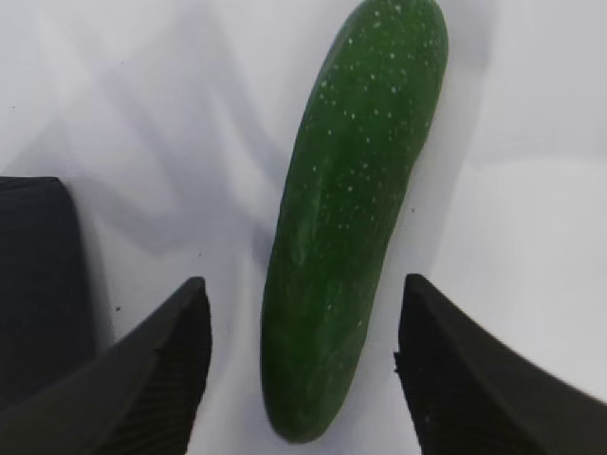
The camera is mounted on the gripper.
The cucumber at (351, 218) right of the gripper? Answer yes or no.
yes

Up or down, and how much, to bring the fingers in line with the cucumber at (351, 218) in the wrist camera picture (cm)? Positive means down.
-0.2

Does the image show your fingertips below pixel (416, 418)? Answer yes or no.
no

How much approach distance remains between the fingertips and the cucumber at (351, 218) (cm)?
4.9

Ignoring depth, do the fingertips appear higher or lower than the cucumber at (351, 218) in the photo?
lower

